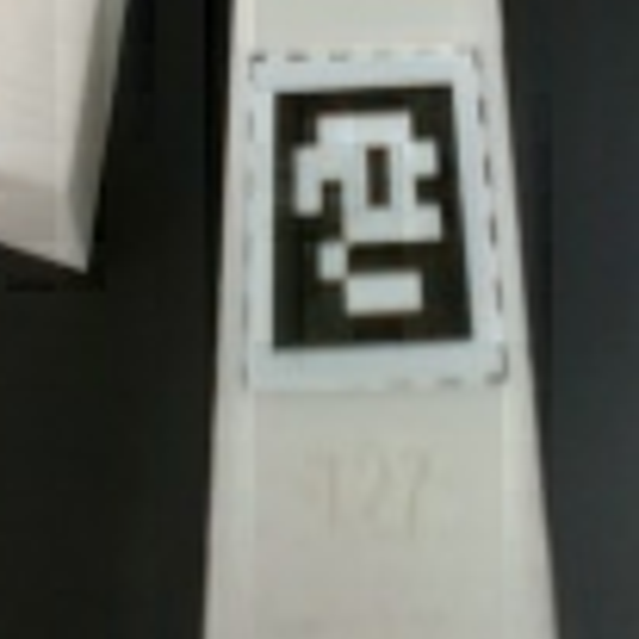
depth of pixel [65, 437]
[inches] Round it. Pixel [65, 437] sits 8 inches from the camera.
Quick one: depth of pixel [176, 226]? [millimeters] Pixel [176, 226] is at a depth of 224 millimeters.
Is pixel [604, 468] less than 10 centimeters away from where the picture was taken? no
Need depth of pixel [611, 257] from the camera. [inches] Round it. Pixel [611, 257] sits 9 inches from the camera.
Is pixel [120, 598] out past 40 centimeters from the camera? no
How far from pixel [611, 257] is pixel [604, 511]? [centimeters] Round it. The real-world distance between pixel [604, 511] and pixel [611, 257] is approximately 3 centimeters.
